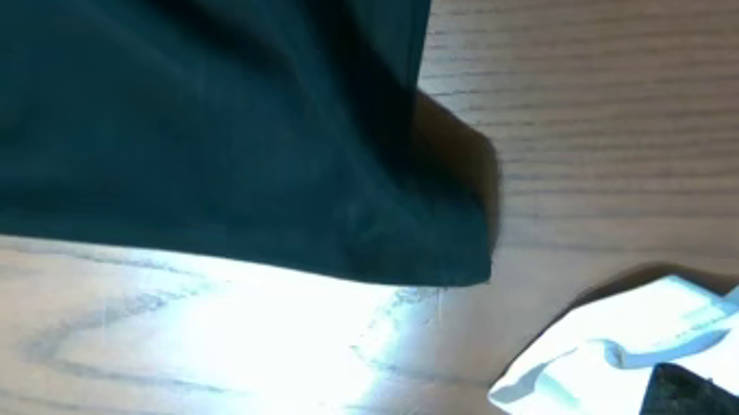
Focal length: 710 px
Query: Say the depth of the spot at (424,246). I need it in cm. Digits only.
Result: 26.1
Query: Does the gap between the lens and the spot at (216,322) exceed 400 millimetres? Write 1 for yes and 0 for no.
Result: 0
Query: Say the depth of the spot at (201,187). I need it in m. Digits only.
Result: 0.258
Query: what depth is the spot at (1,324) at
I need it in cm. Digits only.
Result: 30.4
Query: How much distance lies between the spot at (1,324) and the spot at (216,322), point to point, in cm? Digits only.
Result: 10.2
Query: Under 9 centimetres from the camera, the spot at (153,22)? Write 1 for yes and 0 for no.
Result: 0
